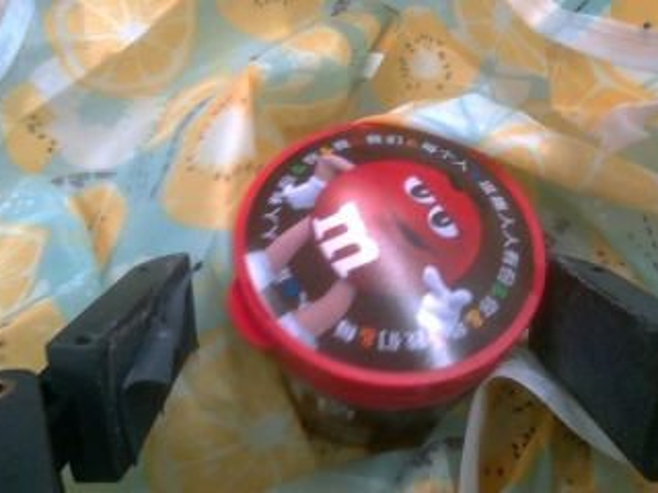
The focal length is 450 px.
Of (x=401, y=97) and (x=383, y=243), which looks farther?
(x=401, y=97)

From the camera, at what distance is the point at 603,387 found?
0.077m

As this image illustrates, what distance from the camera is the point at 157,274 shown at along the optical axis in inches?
3.02

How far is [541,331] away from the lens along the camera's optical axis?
0.294 ft

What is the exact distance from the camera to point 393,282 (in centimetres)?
9.2

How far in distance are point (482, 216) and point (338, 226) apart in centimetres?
3.3

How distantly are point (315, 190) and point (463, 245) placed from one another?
0.035 m

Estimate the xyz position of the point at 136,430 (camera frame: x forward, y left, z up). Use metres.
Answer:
(0.065, 0.028, -0.027)

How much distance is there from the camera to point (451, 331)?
8.9 centimetres

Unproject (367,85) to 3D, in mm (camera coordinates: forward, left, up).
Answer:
(165, -14, 60)

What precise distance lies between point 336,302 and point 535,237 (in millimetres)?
40

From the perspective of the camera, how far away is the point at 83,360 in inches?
2.26

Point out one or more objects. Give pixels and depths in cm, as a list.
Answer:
- tub (385,255): 9.5 cm

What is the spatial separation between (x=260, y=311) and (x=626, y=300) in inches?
2.57

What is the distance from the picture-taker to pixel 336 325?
0.089 meters

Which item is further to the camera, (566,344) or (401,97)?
(401,97)

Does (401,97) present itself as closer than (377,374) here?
No

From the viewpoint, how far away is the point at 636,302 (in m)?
0.073
